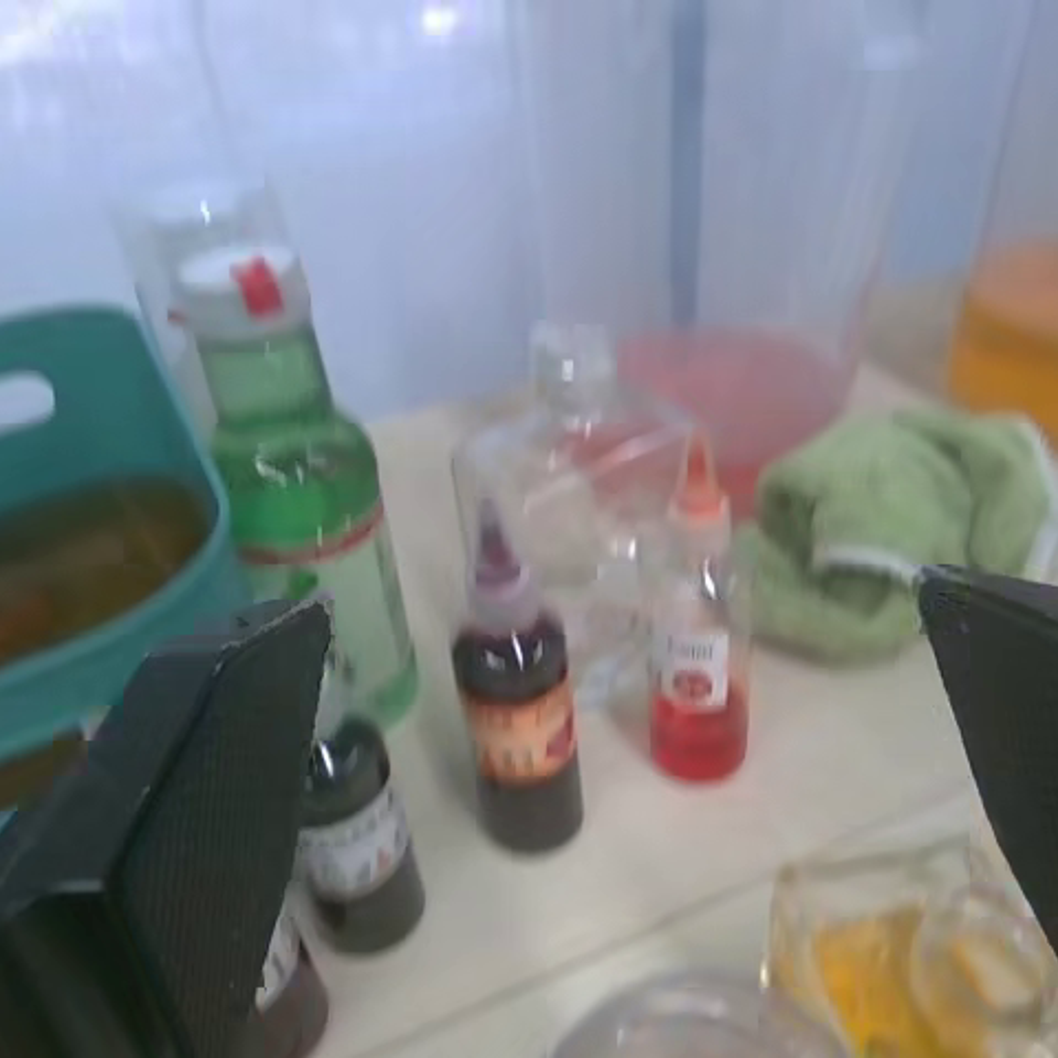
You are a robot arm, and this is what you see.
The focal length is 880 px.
Input: Which would a vertical shutter slit moving right-to-left across the frame expose last, the bottle at 510,649 or the cap at 234,292?
Output: the cap
Input: To move the cap at 234,292 away from the middle of the image, do I slide it left or right?
Output: left
